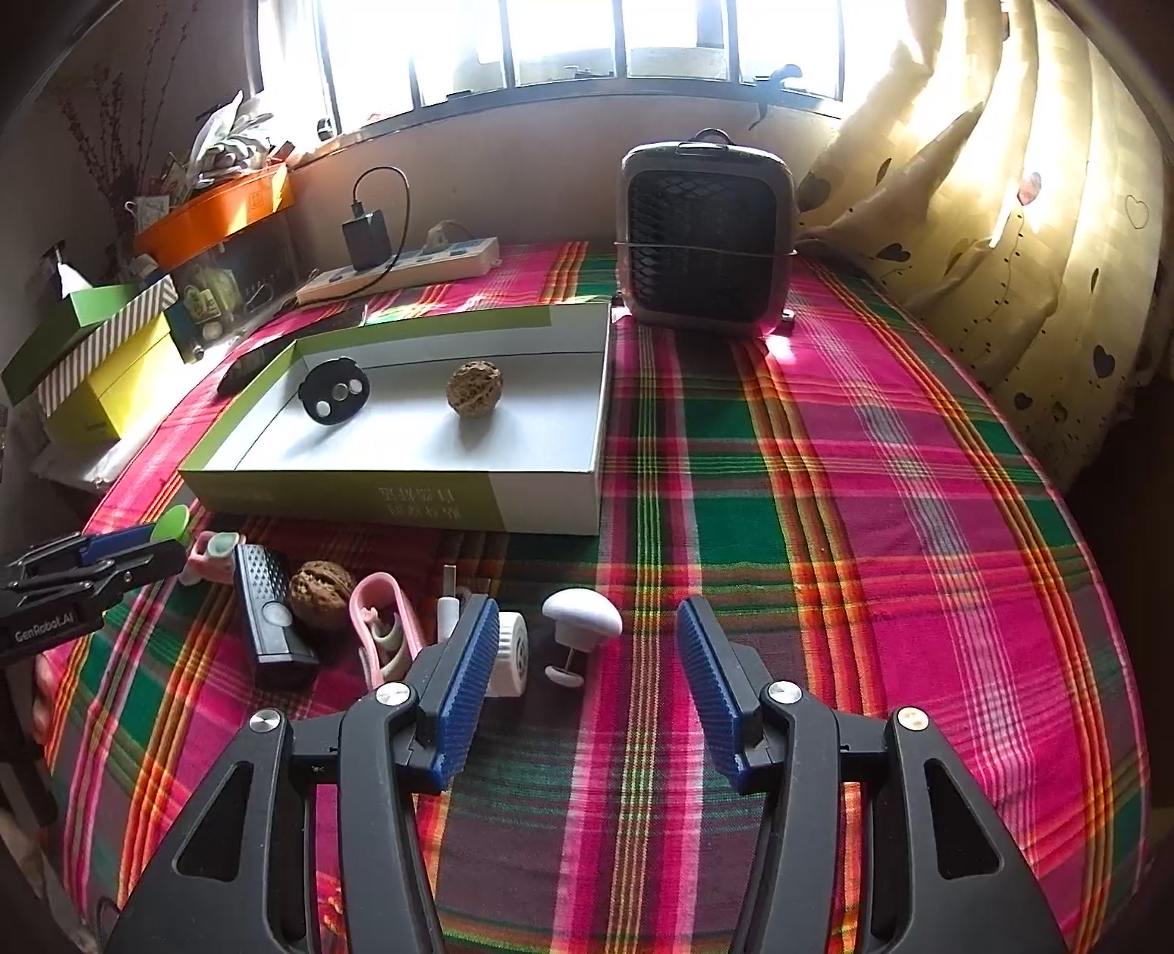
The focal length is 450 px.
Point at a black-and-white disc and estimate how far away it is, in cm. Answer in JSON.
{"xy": [336, 391], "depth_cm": 24.1}
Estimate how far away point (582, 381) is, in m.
0.254
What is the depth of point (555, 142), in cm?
43.8
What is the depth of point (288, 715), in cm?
12.8
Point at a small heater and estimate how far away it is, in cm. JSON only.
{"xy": [706, 235], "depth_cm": 24.0}
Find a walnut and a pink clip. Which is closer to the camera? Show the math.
Walnut: at (475, 387), depth ≈ 22.3 cm
Pink clip: at (382, 624), depth ≈ 14.7 cm
Depths: 14.7 < 22.3
Closer: pink clip
